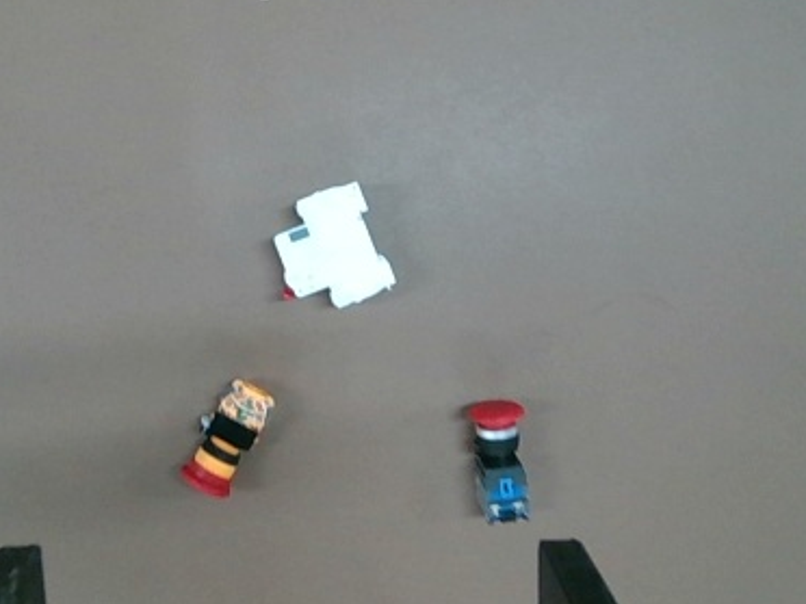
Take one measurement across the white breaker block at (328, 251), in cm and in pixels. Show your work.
Physical size ~ 7.7 cm
Opposite edges: (308, 197), (349, 304)
Size in the image = sqrt((349 - 308)**2 + (304 - 197)**2) = 115 px
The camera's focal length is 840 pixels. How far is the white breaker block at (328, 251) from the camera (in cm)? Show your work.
Distance = focal length * physical size / size in the image = 840 * 7.7 / 115 = 56.2 cm
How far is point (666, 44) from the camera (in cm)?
59.6
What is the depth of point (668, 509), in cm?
60.6
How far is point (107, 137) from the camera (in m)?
0.589
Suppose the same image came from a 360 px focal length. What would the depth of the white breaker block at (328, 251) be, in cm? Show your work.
Distance = focal length * physical size / size in the image = 360 * 7.7 / 115 = 24.1 cm
